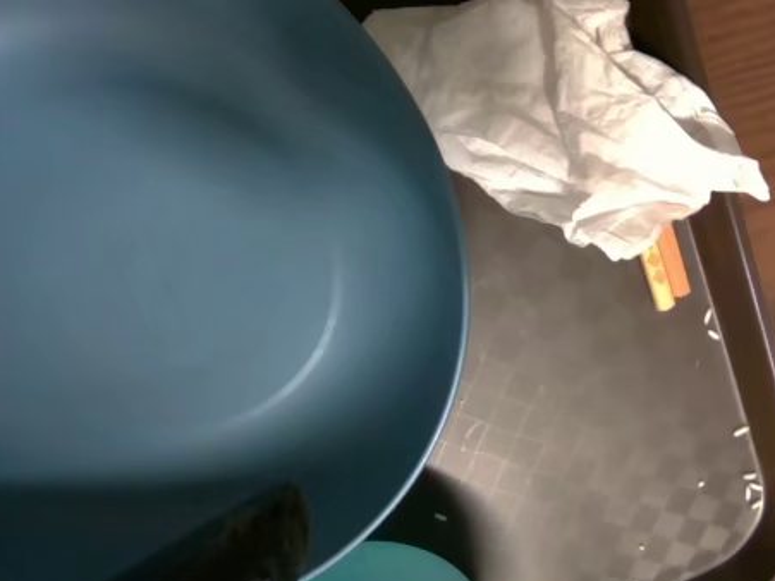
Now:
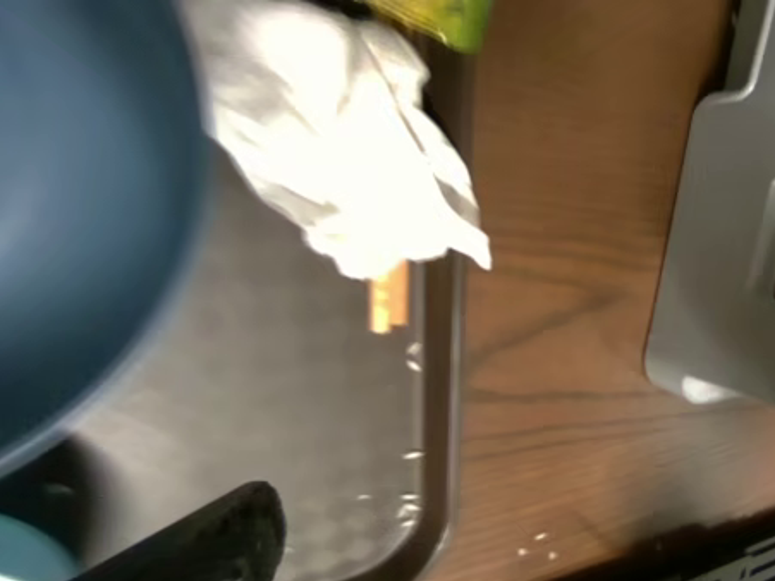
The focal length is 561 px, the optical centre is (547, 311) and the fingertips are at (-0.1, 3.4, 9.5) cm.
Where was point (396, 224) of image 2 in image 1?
[649, 186]
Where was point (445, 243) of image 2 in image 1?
[708, 187]
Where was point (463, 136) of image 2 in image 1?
[688, 57]
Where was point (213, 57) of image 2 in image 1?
[429, 94]
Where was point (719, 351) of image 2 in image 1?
out of view
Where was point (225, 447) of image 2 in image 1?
[557, 459]
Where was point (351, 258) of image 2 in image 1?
[614, 240]
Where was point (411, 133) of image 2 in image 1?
[631, 78]
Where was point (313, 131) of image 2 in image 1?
[535, 122]
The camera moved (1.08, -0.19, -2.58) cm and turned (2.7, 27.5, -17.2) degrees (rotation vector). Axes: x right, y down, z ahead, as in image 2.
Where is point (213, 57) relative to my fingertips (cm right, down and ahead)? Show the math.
Same point in image 1: (429, 94)
Lens distortion: small
Corrected for the turn = (429, 94) rotated by (-2.7, -27.5, 17.2) degrees = (190, 5)
Parallax in y = 5 - 57 = -52 px
Pixels from centre = 5 - 311 = -306 px
Depth = (focal length * move down - pixels from centre * move ahead) / parallax = (561 * (-0.19) - (-306) * (-2.58)) / (-52) = (-106.59 - 789.48) / (-52) = -896.07 / (-52) = 17.2 cm
Right of the camera: about -10.4 cm
Down from the camera: about -7.9 cm
Offset = (right, down, depth) - fingertips = (-10.4, -7.9, 17.2) - (-0.1, 3.4, 9.5) = (-10.3, -11.3, 7.7) cm
If I closed now, would that point be between the fingertips? no
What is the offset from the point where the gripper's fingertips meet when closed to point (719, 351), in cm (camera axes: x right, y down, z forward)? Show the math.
Same point in image 1: out of view, so can't triangulate
Depth by eye: about 29.9 cm
Right of the camera = (x - centre x) * depth / focal length = (719 - 547) * 29.9 / 561 = 9.2 cm
Down from the camera = (y - centre y) * depth / focal length = (351 - 311) * 29.9 / 561 = 2.1 cm
Offset = (right, down, depth) - fingertips = (9.2, 2.1, 29.9) - (-0.1, 3.4, 9.5) = (9.3, -1.3, 20.4) cm
If I closed now, would that point be between the fingertips? no
